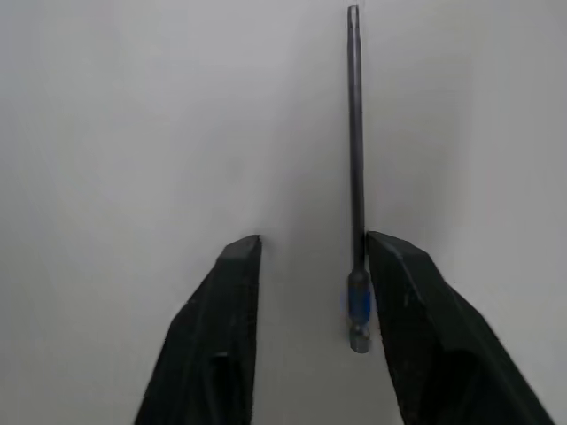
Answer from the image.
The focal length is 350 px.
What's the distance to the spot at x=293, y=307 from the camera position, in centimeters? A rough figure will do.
About 10cm

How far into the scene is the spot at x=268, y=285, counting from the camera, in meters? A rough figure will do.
About 0.10m

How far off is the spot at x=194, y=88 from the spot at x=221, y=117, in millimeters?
About 10mm

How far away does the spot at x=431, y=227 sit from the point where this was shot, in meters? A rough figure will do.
About 0.10m

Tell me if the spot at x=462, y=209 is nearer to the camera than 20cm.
Yes

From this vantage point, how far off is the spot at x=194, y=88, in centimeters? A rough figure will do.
About 9cm

